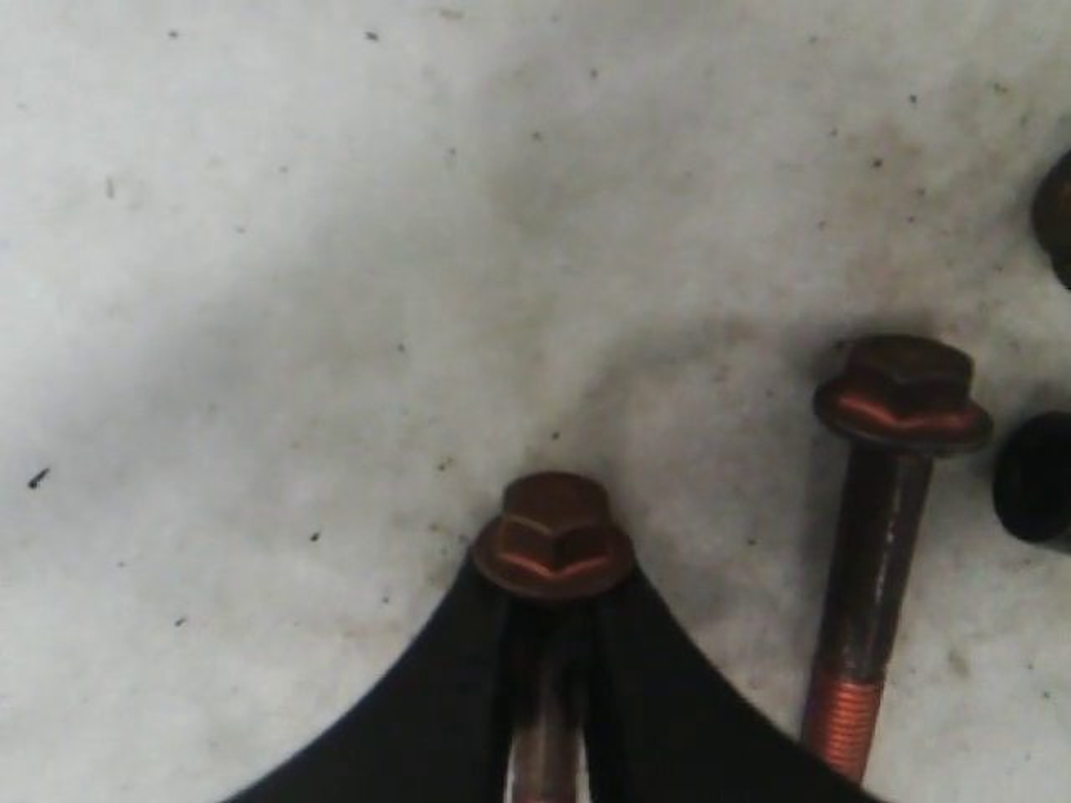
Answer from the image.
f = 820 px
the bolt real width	0.017 m
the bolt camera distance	0.100 m
